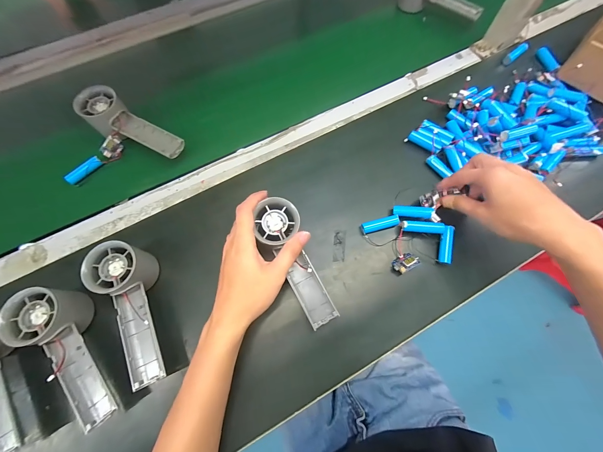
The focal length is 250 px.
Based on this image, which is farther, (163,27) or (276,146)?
(163,27)

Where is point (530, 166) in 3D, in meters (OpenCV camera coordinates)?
(0.338, -0.088, 0.372)

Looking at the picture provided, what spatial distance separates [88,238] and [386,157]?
44.2cm

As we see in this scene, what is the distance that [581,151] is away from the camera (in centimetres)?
36.4

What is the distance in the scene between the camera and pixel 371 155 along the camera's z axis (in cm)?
40.5

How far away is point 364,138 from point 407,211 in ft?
0.461

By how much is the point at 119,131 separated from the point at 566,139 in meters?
0.658

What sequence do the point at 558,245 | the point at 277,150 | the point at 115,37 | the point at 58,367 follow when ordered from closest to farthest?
the point at 558,245 < the point at 58,367 < the point at 277,150 < the point at 115,37

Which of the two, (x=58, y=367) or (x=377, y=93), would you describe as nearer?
(x=58, y=367)

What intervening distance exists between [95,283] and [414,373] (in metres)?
0.459

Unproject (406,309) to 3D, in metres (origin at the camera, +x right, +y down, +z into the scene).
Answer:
(0.134, 0.107, 0.323)

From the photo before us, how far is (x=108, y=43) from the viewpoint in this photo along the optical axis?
48.0cm

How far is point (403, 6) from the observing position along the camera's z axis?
501 millimetres

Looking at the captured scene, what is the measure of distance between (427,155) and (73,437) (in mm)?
555

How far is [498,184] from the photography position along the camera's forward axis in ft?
0.880

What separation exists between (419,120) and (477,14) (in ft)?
0.860

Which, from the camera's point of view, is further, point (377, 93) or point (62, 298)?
point (377, 93)

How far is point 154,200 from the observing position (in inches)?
14.38

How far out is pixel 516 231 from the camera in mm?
261

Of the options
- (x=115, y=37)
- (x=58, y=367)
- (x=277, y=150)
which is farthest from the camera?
(x=115, y=37)

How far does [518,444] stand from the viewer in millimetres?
357

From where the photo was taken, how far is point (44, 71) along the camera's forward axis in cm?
45.4

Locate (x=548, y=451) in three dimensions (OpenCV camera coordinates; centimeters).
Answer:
(32.6, 29.8, 33.3)
